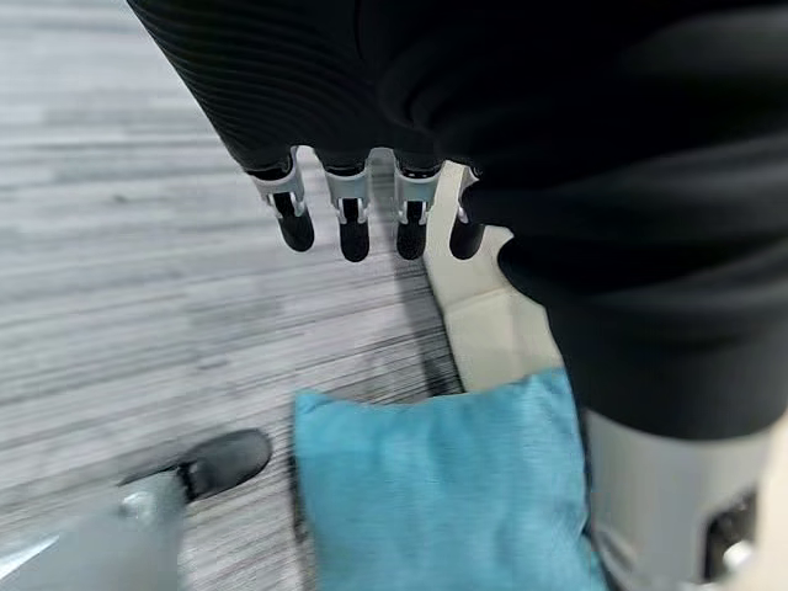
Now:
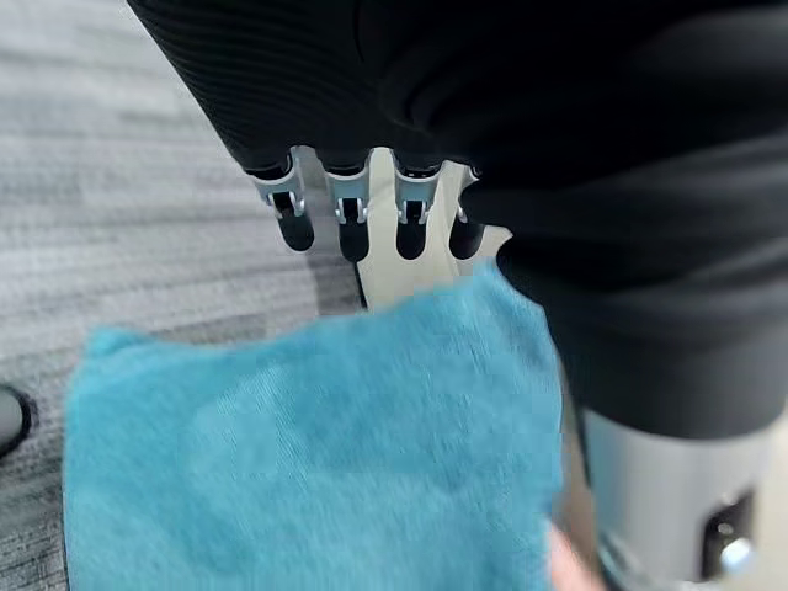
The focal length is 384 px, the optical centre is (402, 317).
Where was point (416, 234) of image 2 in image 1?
on the gripper
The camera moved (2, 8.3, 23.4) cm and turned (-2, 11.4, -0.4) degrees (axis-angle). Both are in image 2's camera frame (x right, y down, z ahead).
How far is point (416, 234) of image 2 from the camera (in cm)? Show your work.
Same point in image 1: it moves with the camera, so can't triangulate
Depth ≈ 18.6 cm
